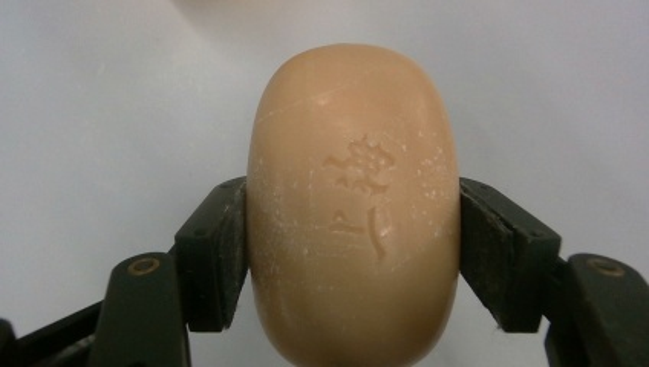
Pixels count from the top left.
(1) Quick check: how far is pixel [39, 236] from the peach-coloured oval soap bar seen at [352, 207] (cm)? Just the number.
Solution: 15.4
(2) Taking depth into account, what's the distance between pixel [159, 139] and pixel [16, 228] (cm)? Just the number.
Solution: 7.3
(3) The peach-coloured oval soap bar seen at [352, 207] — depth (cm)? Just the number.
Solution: 7.0
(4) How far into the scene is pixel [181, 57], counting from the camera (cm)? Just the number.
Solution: 15.7
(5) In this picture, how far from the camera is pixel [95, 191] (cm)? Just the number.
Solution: 14.9
